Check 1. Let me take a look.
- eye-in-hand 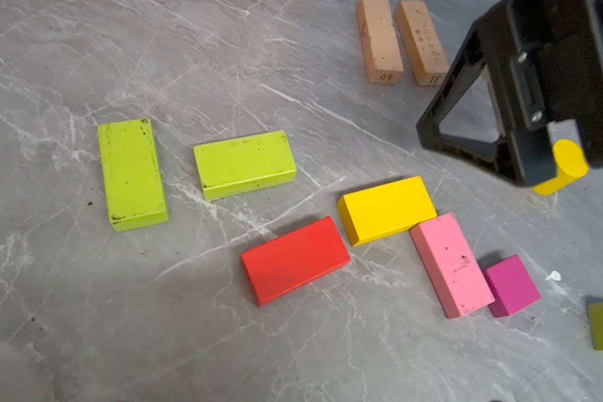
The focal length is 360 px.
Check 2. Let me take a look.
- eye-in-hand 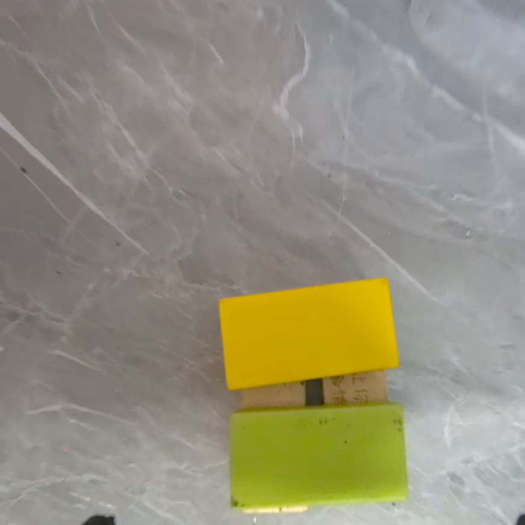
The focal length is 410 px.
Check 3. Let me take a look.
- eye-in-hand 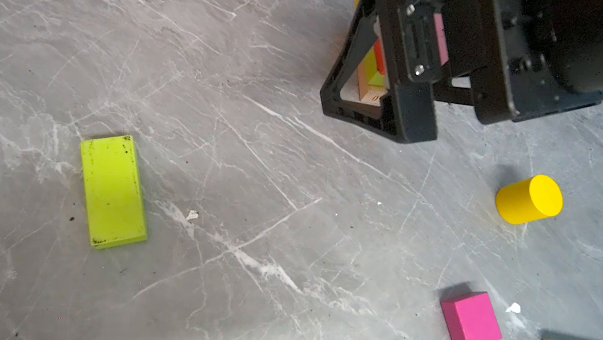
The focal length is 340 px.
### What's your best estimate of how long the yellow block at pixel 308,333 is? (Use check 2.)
61 mm

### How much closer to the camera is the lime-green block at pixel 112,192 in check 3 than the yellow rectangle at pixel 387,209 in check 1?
35 mm

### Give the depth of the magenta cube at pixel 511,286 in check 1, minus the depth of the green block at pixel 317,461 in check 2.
98 mm

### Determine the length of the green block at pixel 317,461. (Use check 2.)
61 mm

